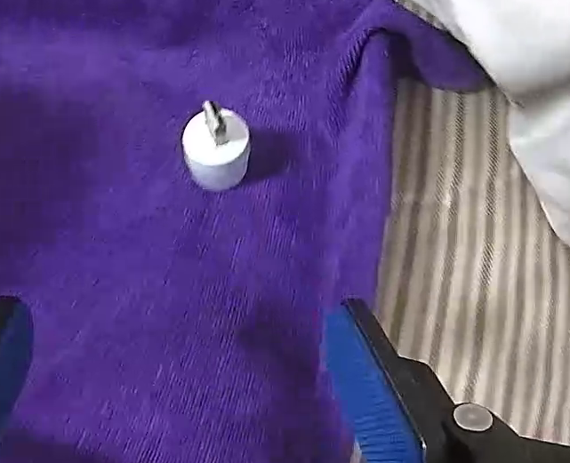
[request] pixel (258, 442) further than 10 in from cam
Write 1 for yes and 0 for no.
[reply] 0
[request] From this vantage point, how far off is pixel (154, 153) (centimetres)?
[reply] approx. 21.0 cm
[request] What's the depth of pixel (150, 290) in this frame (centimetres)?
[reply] approx. 18.8 cm
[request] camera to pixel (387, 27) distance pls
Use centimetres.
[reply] approx. 19.7 cm
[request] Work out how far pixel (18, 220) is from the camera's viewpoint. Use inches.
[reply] approx. 7.7 in
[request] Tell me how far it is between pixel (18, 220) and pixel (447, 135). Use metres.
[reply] approx. 0.181 m
